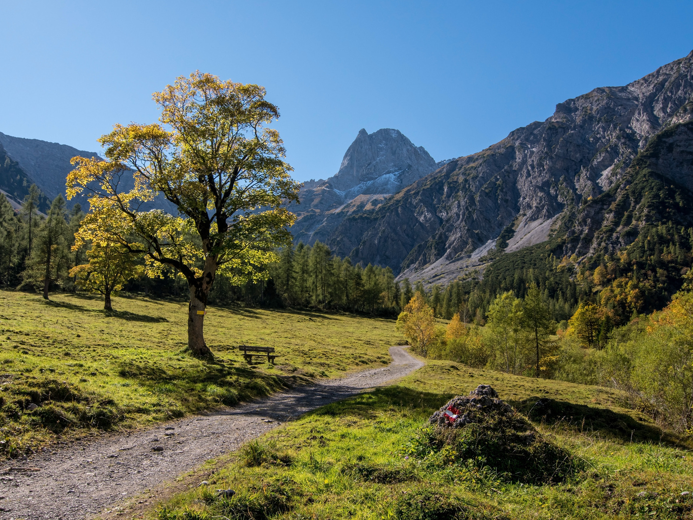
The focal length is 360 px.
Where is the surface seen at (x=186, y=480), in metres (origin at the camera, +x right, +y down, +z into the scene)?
(-3.54, 4.86, 7.68)

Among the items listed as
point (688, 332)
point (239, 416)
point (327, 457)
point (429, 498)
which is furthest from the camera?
point (688, 332)

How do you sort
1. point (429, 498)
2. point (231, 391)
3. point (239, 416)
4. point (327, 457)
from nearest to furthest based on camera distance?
1. point (429, 498)
2. point (327, 457)
3. point (239, 416)
4. point (231, 391)

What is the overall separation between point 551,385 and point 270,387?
89.3 feet

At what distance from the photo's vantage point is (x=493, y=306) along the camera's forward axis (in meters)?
58.1

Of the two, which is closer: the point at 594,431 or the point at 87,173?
the point at 594,431

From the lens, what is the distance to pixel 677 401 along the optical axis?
36.2 meters

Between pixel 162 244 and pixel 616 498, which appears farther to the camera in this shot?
pixel 162 244

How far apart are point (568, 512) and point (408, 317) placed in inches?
2361

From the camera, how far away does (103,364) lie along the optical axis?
55.1 feet

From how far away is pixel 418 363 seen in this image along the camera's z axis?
43595 mm

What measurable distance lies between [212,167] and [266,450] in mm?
17441

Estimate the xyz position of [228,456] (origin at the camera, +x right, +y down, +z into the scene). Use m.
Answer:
(-3.15, 5.24, 9.33)

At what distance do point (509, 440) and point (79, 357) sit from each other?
2060 centimetres

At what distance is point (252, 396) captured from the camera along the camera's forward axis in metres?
17.4

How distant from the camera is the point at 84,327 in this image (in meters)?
30.3

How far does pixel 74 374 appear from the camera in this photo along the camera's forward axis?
13.9 m

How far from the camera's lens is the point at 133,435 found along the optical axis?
422 inches

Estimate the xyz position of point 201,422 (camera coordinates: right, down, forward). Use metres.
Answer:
(-5.36, 5.95, 12.83)

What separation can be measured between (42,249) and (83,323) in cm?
3338

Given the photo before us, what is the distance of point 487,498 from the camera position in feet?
22.2

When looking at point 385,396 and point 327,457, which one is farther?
point 385,396

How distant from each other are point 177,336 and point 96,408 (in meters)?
23.1
